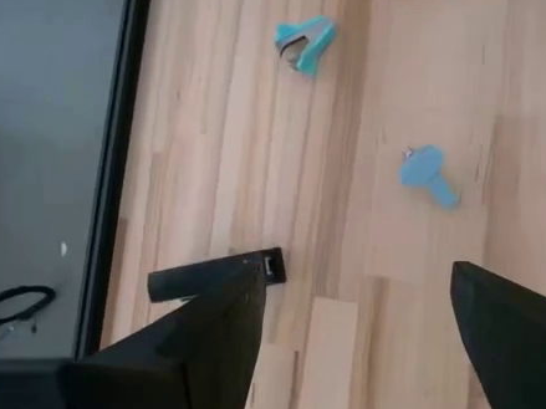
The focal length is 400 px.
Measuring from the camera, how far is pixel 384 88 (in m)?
0.343

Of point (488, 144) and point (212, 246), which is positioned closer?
point (488, 144)

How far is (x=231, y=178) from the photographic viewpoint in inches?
16.21

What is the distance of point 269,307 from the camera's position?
0.374 meters

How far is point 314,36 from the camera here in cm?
36.9

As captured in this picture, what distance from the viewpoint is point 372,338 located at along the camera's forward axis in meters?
0.324

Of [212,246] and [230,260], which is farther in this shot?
[212,246]

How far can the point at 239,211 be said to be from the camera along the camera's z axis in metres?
0.403

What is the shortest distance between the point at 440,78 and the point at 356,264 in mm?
170

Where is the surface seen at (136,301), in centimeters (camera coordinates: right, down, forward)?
(-14.6, 10.5, 45.5)

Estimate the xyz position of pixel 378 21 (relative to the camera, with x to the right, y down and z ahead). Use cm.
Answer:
(9.5, -16.4, 35.3)

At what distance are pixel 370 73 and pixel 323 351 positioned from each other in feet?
0.811

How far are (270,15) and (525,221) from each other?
30.9cm

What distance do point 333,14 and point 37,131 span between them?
413mm

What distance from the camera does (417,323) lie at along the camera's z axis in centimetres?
30.7

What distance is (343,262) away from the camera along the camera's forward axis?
1.128 feet

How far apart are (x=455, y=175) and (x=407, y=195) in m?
0.042

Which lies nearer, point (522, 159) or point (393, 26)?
point (522, 159)

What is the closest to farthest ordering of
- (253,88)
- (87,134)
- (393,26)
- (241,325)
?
(241,325), (393,26), (253,88), (87,134)

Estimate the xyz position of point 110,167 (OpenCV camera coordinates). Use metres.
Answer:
(-0.179, -0.041, 0.476)

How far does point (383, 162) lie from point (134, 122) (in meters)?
0.299

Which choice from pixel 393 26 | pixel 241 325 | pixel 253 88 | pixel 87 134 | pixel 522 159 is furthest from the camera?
pixel 87 134

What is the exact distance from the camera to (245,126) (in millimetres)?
411
